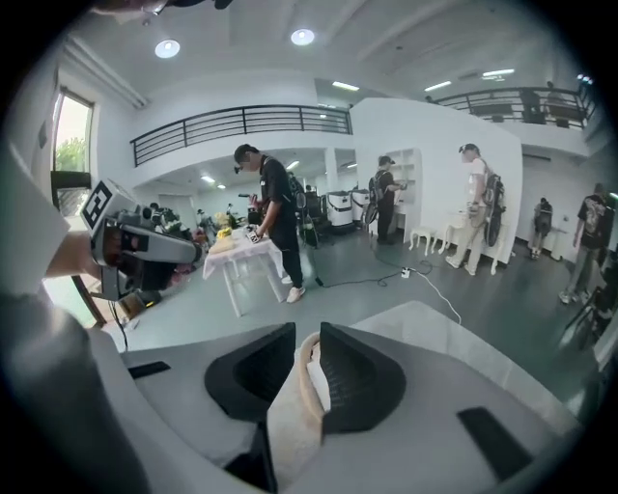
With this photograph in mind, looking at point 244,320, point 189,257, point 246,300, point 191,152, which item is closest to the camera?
point 189,257

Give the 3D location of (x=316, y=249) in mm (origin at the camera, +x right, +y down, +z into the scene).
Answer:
(150, -50, 2926)

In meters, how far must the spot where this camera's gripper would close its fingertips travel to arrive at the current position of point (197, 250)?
0.181

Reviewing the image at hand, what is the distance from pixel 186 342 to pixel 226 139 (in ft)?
12.884

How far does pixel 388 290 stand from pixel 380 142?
11.429ft

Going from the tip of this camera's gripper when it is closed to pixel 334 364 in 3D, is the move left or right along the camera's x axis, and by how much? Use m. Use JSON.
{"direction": "right", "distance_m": 0.024}

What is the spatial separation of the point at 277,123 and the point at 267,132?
0.462 m

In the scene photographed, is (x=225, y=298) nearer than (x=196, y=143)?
Yes

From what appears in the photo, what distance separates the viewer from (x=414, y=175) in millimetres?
2349

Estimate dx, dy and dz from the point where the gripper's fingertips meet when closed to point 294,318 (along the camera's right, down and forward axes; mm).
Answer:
(-134, 633, 1307)

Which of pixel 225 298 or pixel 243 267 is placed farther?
pixel 243 267

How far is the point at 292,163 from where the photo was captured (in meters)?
4.622

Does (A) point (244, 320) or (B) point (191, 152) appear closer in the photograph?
(A) point (244, 320)

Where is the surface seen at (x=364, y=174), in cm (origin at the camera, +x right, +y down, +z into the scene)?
(156.7, -219.3, 367.7)

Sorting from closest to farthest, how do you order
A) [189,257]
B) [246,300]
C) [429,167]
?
[189,257], [246,300], [429,167]

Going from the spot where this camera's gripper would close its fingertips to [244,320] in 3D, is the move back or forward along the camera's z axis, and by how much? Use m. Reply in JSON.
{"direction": "forward", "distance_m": 1.323}

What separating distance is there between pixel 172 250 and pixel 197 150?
4.075 meters

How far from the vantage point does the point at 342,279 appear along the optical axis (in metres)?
1.934

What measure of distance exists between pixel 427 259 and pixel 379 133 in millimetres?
3117

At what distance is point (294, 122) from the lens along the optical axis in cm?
307.0

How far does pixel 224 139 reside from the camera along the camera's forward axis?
261.2cm

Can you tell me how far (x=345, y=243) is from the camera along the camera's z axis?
3048 mm

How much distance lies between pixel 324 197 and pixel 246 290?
286.5 centimetres

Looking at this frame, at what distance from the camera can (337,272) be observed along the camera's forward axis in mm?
2106

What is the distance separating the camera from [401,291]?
1540mm

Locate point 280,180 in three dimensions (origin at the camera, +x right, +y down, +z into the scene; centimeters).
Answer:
(-25.6, -64.4, 123.1)

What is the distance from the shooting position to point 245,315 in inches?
58.89
